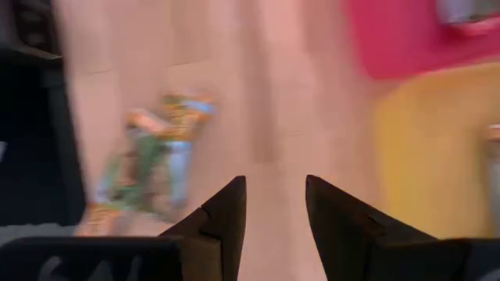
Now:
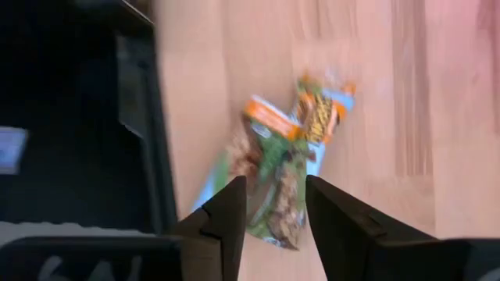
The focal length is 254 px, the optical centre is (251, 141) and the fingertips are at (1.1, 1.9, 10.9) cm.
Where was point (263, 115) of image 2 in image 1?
[144, 122]
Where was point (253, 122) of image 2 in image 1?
[137, 127]
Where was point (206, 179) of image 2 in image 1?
[105, 171]
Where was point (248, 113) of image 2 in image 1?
[134, 120]
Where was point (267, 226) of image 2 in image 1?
[149, 205]
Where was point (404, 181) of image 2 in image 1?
[259, 167]
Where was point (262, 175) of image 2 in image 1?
[145, 165]
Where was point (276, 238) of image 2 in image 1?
[155, 213]
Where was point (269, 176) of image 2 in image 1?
[149, 166]
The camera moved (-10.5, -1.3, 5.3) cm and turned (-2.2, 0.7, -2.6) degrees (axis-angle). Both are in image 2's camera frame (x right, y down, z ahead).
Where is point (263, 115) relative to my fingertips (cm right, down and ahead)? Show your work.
Match in image 1: (144, 122)
Lens distortion: small
With the camera's turn undone = (144, 122) rotated by (2.2, -0.7, 2.6) degrees = (141, 107)
Parallax in x = 141 - 263 = -122 px
Pixels from centre = 141 - 251 = -110 px
Depth = (focal length * move right - pixels from centre * move ahead) / parallax = (254 * (-10.5) - (-110) * 5.3) / (-122) = (-2667 - (-583)) / (-122) = -2084 / (-122) = 17.1 cm
Right of the camera = (x - centre x) * depth / focal length = (263 - 251) * 17.1 / 254 = 0.8 cm
Down from the camera = (y - centre y) * depth / focal length = (115 - 141) * 17.1 / 254 = -1.8 cm
Offset = (right, down, depth) - fingertips = (0.8, -1.8, 17.1) - (1.1, 1.9, 10.9) = (-0.3, -3.7, 6.2) cm
If I closed now, would that point be between the fingertips? no
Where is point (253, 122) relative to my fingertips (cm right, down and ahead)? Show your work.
Match in image 1: (137, 127)
Lens distortion: small
With the camera's turn undone = (137, 127) rotated by (2.2, -0.7, 2.6) degrees = (134, 112)
Parallax in x = 134 - 253 = -119 px
Pixels from centre = 134 - 251 = -117 px
Depth = (focal length * move right - pixels from centre * move ahead) / parallax = (254 * (-10.5) - (-117) * 5.3) / (-119) = (-2667 - (-620.1)) / (-119) = -2046.9 / (-119) = 17.2 cm
Right of the camera = (x - centre x) * depth / focal length = (253 - 251) * 17.2 / 254 = 0.1 cm
Down from the camera = (y - centre y) * depth / focal length = (122 - 141) * 17.2 / 254 = -1.3 cm
Offset = (right, down, depth) - fingertips = (0.1, -1.3, 17.2) - (1.1, 1.9, 10.9) = (-1.0, -3.2, 6.3) cm
If I closed now, would that point be between the fingertips? no
